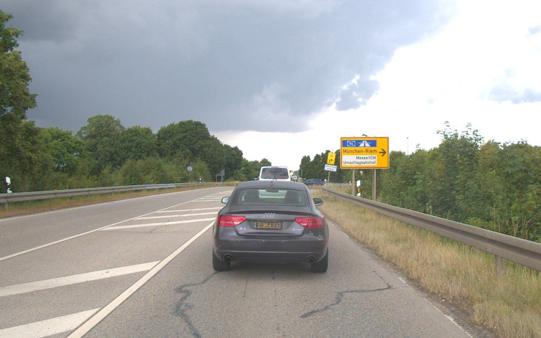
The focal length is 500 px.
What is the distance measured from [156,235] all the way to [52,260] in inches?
154

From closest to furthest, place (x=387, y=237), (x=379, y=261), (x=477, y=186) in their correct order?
(x=379, y=261) < (x=387, y=237) < (x=477, y=186)

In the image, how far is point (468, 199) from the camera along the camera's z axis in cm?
1296

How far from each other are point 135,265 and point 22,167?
22472 mm

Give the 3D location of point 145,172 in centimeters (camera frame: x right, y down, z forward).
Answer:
(-1203, 32, 4854)

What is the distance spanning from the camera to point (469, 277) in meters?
6.55

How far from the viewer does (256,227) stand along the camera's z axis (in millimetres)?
7096

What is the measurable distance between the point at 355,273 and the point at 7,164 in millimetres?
22383

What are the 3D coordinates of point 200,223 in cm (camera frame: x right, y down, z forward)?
(-218, 163, 1558)

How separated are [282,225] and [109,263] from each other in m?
3.25

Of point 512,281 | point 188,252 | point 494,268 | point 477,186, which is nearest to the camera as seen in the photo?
point 512,281

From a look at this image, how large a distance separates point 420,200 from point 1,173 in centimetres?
1714

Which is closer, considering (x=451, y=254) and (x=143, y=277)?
(x=143, y=277)

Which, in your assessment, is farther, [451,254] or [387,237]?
[387,237]

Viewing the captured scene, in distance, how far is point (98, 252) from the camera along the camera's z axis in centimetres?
964

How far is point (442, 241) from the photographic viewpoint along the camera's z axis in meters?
9.73

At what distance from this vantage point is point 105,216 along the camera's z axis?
17834mm

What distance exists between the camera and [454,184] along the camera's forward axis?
14862 millimetres

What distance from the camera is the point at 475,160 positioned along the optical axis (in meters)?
13.9

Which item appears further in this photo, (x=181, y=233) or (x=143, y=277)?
(x=181, y=233)

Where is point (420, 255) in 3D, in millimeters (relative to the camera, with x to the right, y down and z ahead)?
(2511, 1373, 8329)

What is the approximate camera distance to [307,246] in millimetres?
6940

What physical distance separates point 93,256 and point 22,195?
1144 cm
